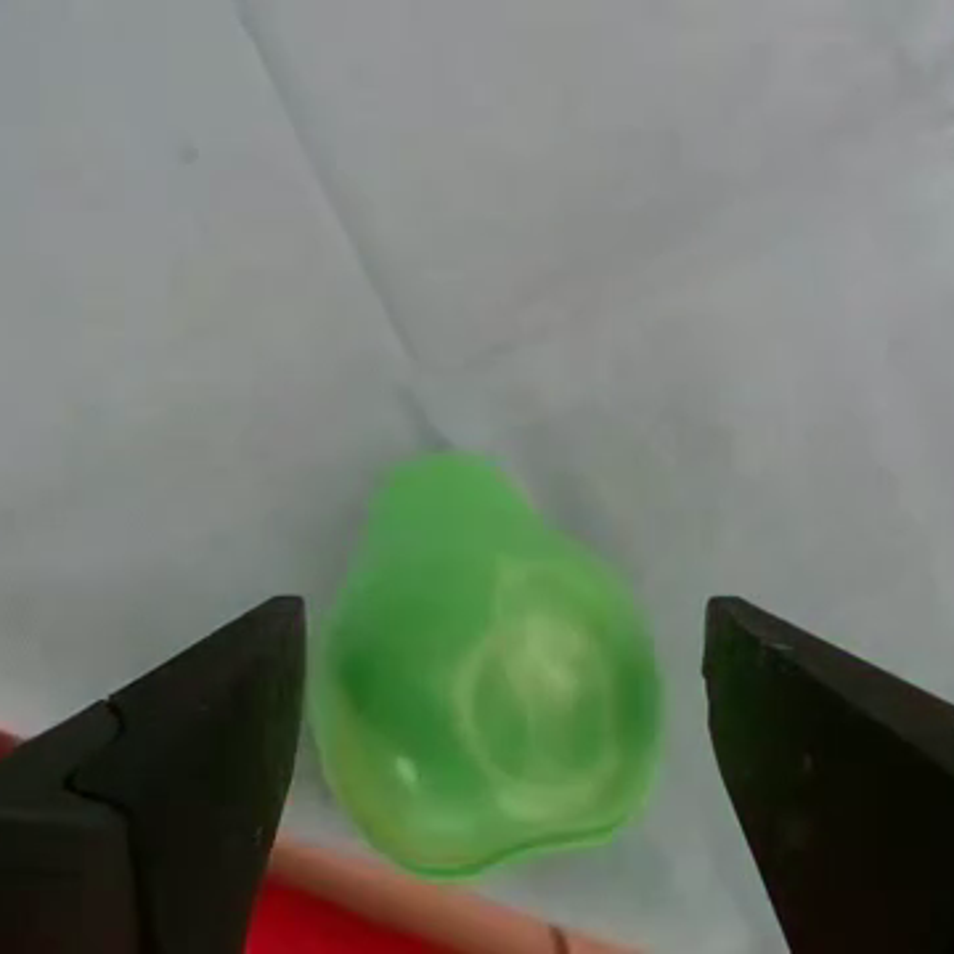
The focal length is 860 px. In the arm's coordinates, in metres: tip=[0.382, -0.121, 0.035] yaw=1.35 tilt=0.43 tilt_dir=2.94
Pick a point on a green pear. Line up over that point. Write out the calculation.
Green pear: at (486, 695)
Where the gripper would land: (508, 637)
Offset right in the image: about -0.004 m
Offset up in the image: about -0.005 m
Image right, in the arm's axes = (cos(yaw), sin(yaw)) = (cos(1.35), sin(1.35)) = (0.219, 0.976)
Image up, in the arm's axes = (-sin(yaw), cos(yaw)) = (-0.976, 0.219)
Move = offset right * image right + offset up * image up = -0.004 * (0.219, 0.976) + (-0.005) * (-0.976, 0.219) = (0.004, -0.005) m
Goal = tip + move = (0.382, -0.121) + (0.004, -0.005) = (0.386, -0.126) m
Length of the move = sqrt(0.004^2 + (-0.005)^2) = 0.006 m
Already lined up (within 0.02 m)? 0.006 < 0.02, so yes
